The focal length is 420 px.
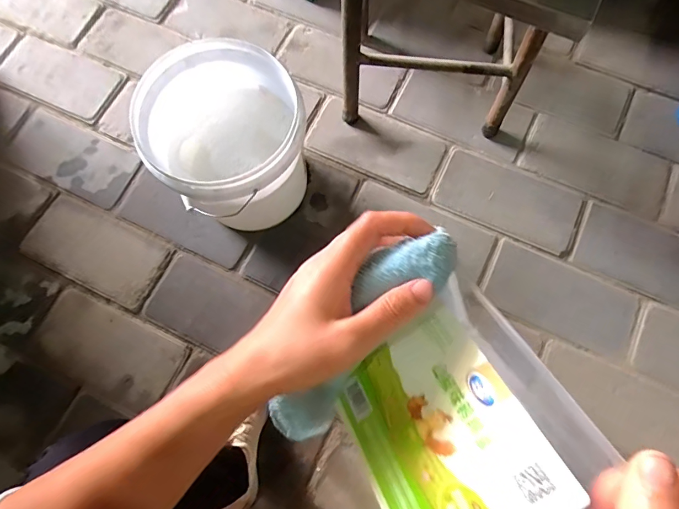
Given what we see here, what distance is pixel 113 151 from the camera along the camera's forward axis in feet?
3.226

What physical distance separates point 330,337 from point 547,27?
0.493 m

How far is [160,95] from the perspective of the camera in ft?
2.376

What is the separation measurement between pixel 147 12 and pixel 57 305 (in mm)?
749

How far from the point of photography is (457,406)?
233 mm

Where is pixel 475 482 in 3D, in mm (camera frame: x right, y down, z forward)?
(72, 120, 210)

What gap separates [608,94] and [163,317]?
3.497 ft

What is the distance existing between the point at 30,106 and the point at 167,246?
47.7cm

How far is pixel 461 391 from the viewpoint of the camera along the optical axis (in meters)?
0.235

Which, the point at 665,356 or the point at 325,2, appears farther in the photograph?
the point at 325,2

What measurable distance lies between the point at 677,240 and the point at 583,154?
0.816ft

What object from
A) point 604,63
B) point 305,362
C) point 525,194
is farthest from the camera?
point 604,63

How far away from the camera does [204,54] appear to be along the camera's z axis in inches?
28.76

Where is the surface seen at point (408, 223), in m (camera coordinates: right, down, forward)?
(0.045, -0.019, 0.265)

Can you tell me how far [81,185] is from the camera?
943 millimetres

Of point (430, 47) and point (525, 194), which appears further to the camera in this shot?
point (430, 47)

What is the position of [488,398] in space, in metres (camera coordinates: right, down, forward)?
(0.084, 0.081, 0.226)

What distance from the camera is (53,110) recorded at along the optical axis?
3.345 feet

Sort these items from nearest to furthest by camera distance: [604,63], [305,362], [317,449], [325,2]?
[305,362]
[317,449]
[604,63]
[325,2]

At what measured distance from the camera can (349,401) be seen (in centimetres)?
26.9

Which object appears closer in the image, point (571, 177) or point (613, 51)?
point (571, 177)

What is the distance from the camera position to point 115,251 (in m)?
0.895

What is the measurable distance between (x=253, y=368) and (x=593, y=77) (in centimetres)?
104.9
